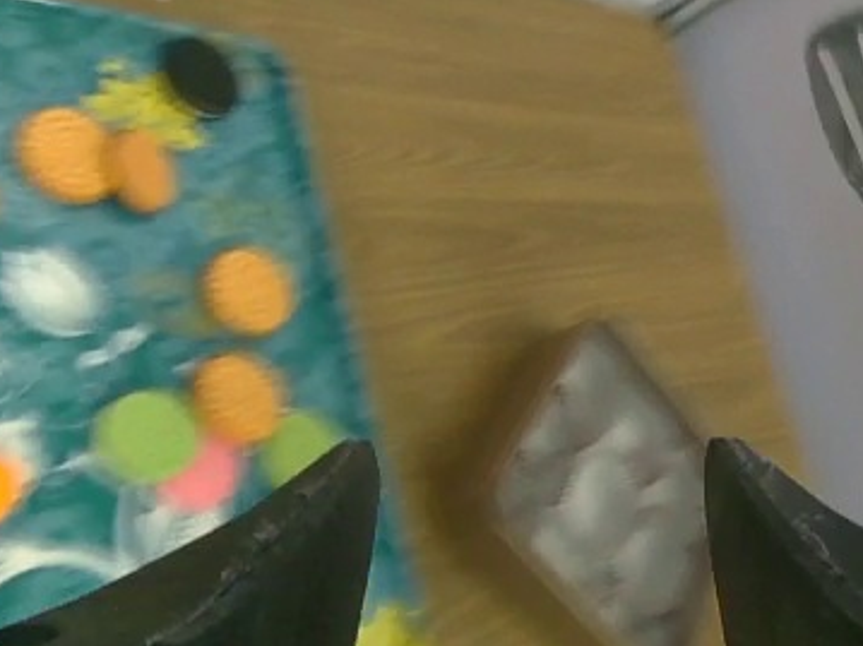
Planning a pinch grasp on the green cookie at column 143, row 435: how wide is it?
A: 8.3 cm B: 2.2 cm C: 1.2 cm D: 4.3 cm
D
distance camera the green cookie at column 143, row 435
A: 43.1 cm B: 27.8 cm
A
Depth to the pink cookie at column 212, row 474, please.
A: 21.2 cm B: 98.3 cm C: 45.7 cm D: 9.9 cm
C
